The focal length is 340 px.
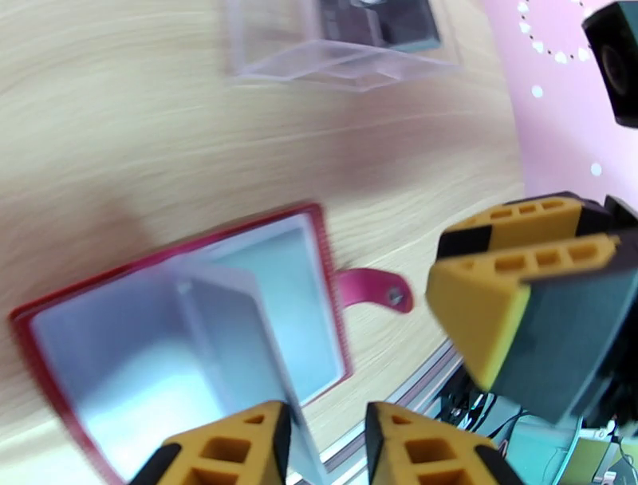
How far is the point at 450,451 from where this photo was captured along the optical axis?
0.063 metres

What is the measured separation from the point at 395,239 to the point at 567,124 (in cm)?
48.4

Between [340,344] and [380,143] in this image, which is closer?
[340,344]

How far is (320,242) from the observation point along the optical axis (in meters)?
0.177

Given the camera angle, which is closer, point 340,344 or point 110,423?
point 110,423

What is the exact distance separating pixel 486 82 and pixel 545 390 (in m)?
0.416

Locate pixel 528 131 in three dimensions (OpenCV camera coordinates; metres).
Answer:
(0.374, -0.213, 0.490)

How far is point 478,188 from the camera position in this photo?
1.061ft

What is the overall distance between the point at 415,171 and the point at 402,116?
43 mm

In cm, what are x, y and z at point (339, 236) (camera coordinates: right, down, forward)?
(1.0, -0.7, 18.8)

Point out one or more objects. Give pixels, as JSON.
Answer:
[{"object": "raised sleeve", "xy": [231, 335]}, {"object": "tray", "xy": [319, 68]}]

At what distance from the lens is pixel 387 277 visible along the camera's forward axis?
168 millimetres

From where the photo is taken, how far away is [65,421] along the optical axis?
8.8 cm

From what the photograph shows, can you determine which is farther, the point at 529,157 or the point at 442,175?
the point at 529,157

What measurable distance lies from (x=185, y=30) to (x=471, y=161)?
290 mm

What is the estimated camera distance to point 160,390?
0.115 meters

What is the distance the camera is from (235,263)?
0.141 metres

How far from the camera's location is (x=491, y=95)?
369 millimetres
